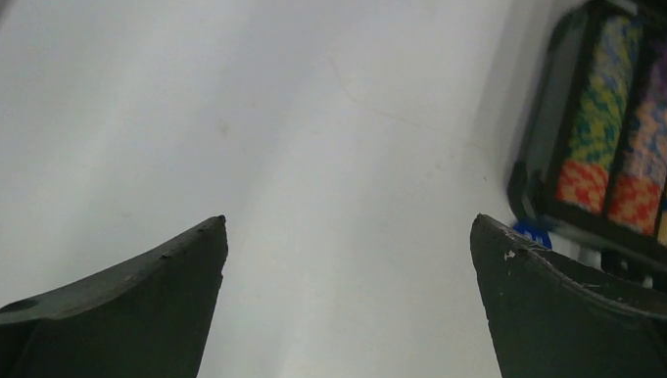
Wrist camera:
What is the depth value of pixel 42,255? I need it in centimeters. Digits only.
29.8

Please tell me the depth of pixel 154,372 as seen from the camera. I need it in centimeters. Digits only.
9.9

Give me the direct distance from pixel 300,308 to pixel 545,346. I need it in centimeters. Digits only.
25.5

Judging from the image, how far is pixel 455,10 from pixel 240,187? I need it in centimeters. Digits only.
25.0

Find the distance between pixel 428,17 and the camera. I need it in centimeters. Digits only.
36.9

